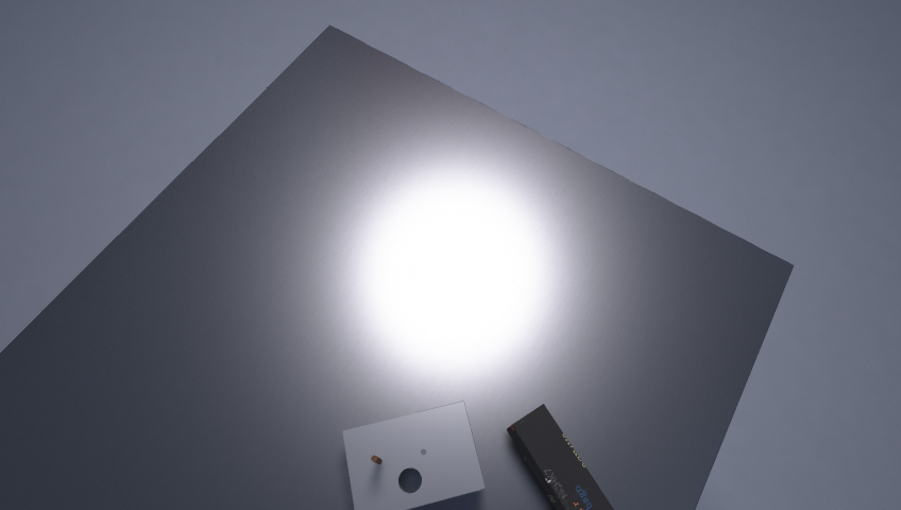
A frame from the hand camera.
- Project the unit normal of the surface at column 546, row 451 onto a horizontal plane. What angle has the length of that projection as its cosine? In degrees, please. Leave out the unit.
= 90
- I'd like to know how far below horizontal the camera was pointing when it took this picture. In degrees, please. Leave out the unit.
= 66
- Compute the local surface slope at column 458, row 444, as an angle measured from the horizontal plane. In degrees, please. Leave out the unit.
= 0
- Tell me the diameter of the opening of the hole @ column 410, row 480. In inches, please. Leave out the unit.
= 0.8
